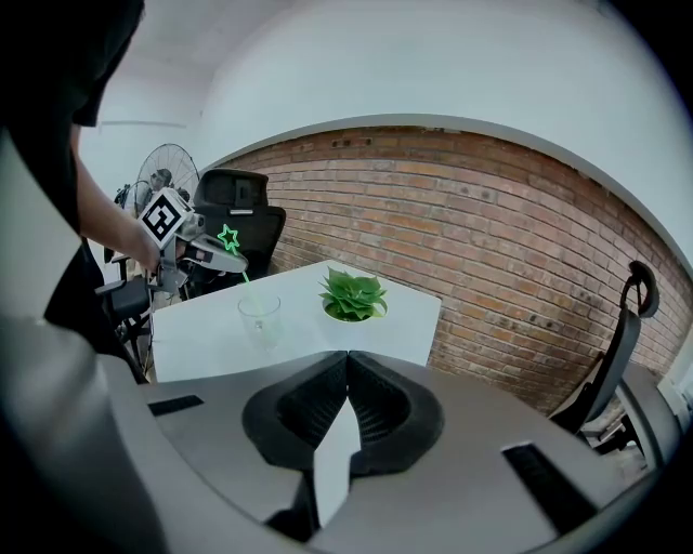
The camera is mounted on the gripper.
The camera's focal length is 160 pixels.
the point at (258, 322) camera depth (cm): 26
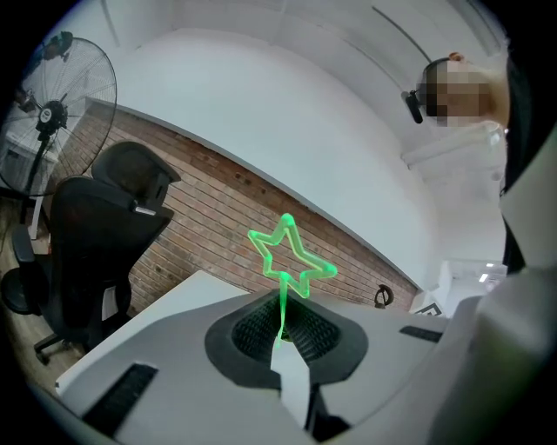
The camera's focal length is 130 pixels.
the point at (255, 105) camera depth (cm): 74
